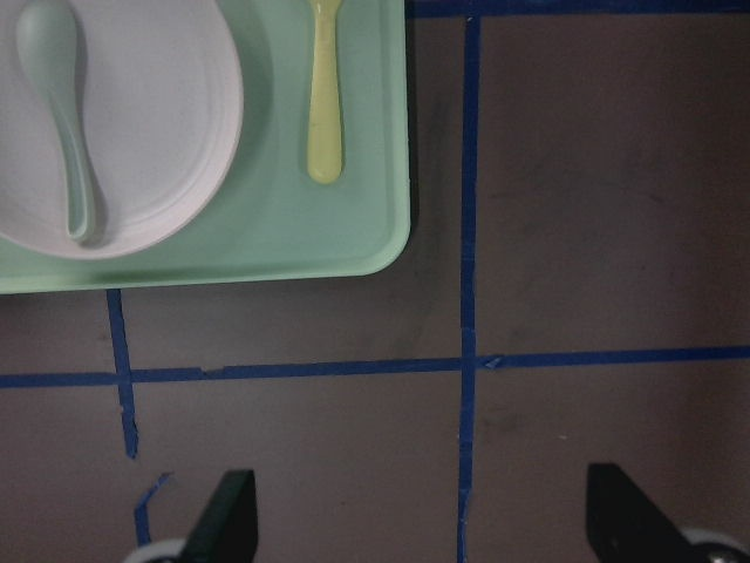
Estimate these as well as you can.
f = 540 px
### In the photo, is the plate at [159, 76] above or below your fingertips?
above

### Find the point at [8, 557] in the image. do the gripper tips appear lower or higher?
higher

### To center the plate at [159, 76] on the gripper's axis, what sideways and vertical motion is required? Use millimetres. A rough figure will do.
left 148 mm / up 166 mm

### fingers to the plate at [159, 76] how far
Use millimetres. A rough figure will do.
about 293 mm

